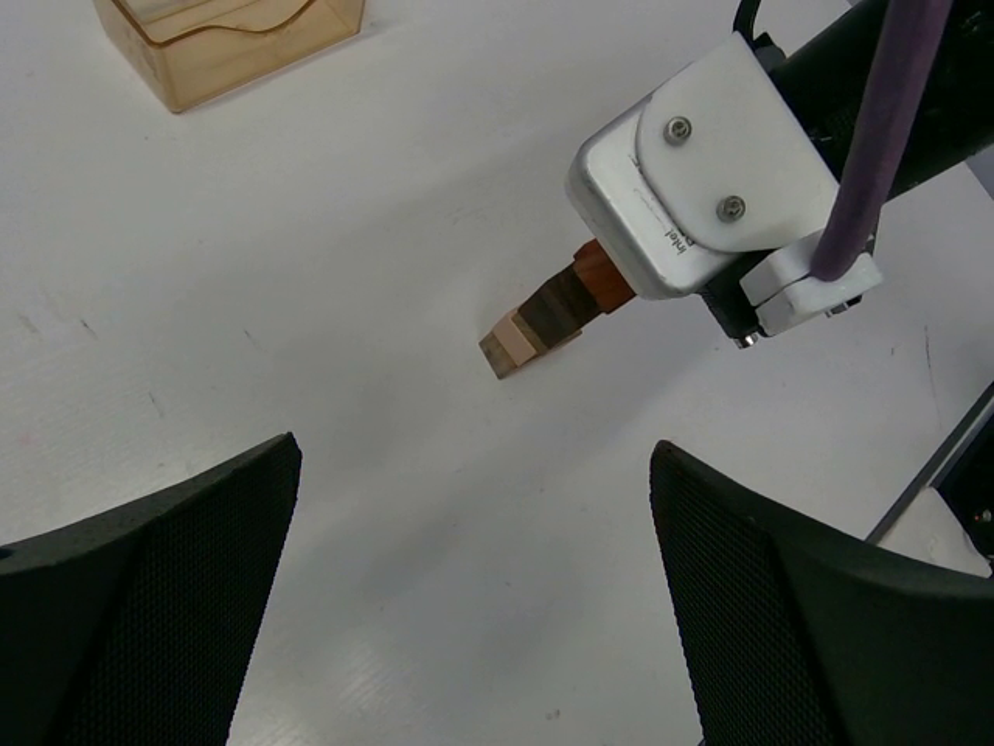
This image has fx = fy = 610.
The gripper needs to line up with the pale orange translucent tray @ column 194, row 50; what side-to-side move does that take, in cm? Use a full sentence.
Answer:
Centering the tool tip on the pale orange translucent tray @ column 194, row 50 calls for a sideways translation of 17.3 cm to the left.
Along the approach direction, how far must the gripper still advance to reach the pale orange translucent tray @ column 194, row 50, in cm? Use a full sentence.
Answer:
The approach-axis offset between the TCP and the pale orange translucent tray @ column 194, row 50 is 28.6 cm.
